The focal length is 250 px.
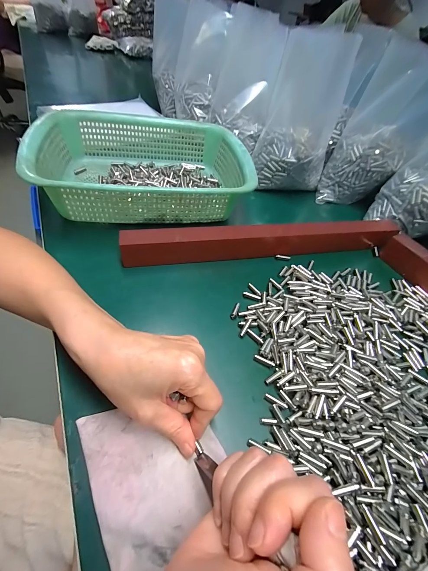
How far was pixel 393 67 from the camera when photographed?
0.363 meters

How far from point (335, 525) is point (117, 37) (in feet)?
5.288

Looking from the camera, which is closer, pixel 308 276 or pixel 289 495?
pixel 289 495

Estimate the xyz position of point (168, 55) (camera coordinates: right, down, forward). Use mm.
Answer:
(-108, -550, 602)

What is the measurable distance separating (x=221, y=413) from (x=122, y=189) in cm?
26.2

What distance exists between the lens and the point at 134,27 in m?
1.088

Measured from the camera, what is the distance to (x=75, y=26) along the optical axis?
3.678ft

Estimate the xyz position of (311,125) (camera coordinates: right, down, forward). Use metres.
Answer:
(0.174, -0.286, 0.449)

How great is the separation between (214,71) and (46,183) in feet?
1.505

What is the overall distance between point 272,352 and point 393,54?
456 millimetres

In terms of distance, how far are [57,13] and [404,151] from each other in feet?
4.917

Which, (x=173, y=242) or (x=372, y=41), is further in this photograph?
(x=372, y=41)

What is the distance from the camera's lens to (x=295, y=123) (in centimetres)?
45.8

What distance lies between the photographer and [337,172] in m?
0.450

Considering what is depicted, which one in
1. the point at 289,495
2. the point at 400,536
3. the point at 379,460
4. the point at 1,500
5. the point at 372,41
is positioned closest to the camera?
the point at 289,495

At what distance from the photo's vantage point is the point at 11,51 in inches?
58.22

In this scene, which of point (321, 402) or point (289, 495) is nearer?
point (289, 495)

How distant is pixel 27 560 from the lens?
0.865 feet

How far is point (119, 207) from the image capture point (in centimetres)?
32.4

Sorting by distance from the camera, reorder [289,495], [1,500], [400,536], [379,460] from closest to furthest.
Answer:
[289,495]
[400,536]
[379,460]
[1,500]

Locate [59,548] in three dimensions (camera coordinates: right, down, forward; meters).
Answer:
(-0.157, 0.268, 0.257)

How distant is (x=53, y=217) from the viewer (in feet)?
1.105

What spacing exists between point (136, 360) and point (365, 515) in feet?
0.624
